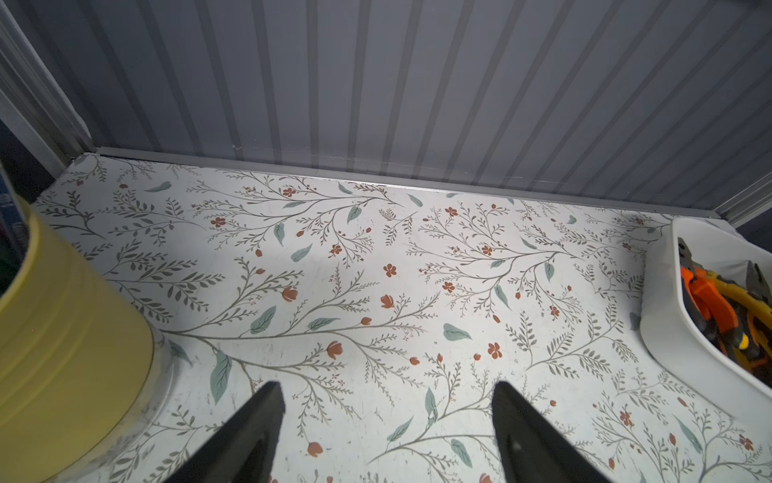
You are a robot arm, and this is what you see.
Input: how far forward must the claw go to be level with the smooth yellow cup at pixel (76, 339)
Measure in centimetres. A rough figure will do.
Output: 4 centimetres
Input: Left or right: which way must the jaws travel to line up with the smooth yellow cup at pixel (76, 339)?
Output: left
